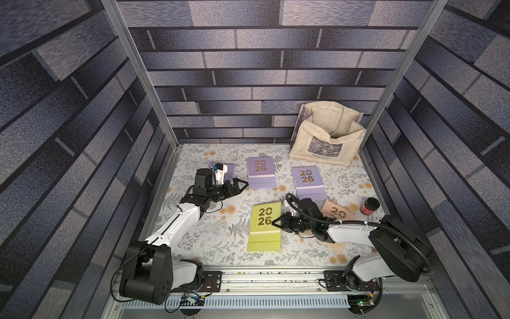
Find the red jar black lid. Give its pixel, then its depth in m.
(369, 206), 0.879 m
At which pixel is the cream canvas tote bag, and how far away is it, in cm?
(329, 131), 115.0 cm
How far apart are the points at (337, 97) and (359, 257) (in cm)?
77.5
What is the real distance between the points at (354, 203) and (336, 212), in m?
0.12
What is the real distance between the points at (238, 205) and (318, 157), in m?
0.53
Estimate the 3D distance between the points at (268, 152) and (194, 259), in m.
0.69
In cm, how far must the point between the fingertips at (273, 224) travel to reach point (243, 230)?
14.3
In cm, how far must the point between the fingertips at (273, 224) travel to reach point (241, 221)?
15.8
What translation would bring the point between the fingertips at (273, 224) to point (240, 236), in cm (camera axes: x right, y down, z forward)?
-14.7, 6.1, 1.4
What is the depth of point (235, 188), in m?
0.74
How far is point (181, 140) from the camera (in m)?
1.25
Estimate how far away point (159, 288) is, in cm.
40.9
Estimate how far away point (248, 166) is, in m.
1.10
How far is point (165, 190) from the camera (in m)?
1.03
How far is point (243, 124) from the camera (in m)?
1.17
